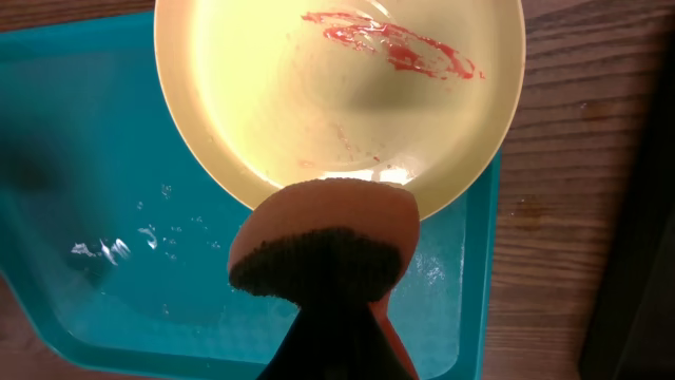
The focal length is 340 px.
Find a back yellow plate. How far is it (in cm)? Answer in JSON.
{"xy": [299, 109], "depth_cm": 20.2}
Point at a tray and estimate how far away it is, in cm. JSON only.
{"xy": [120, 220], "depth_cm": 27.5}
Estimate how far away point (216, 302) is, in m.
0.290
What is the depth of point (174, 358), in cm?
32.9
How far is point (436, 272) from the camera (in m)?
0.237
